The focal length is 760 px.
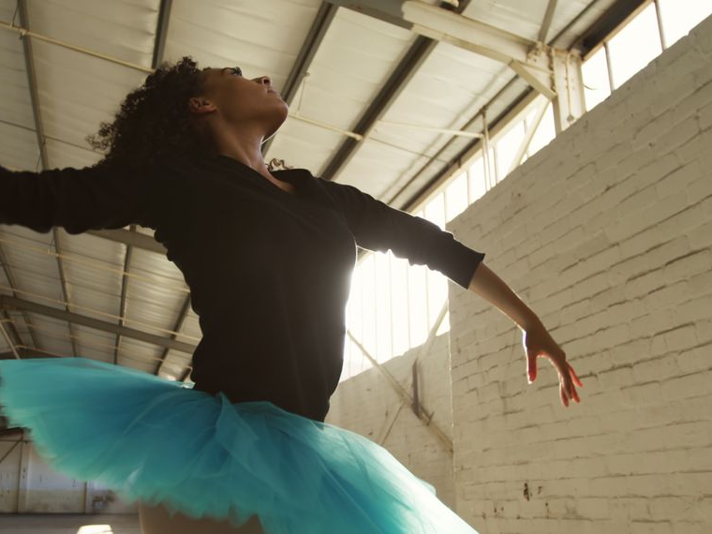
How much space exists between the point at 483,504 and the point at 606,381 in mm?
1273

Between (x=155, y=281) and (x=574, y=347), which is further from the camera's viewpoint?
(x=155, y=281)

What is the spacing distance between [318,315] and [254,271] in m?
0.12

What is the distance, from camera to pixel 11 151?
7.79 metres

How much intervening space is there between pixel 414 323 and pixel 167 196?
685 centimetres

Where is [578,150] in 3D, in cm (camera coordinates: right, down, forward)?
(109, -58, 383)

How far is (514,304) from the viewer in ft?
4.29

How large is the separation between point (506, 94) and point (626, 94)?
2374mm

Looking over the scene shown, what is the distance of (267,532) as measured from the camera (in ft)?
2.78

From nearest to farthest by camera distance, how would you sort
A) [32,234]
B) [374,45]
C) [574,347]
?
[574,347]
[374,45]
[32,234]

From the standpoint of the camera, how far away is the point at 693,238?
3.10 meters

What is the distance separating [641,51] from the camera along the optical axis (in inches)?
181

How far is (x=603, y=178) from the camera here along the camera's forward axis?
3651mm

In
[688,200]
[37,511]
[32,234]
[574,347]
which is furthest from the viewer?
[37,511]

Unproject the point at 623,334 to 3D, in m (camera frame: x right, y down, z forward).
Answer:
(1.18, 0.30, 3.44)

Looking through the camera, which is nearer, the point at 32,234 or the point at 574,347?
the point at 574,347

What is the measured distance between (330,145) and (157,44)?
1.84 metres

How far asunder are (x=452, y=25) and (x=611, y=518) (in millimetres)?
2955

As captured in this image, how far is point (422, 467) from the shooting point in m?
6.99

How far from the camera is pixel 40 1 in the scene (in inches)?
210

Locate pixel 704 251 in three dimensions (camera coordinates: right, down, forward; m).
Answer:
(1.34, -0.06, 3.05)

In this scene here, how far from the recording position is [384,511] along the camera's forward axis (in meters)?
0.94

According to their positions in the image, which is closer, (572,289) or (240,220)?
(240,220)
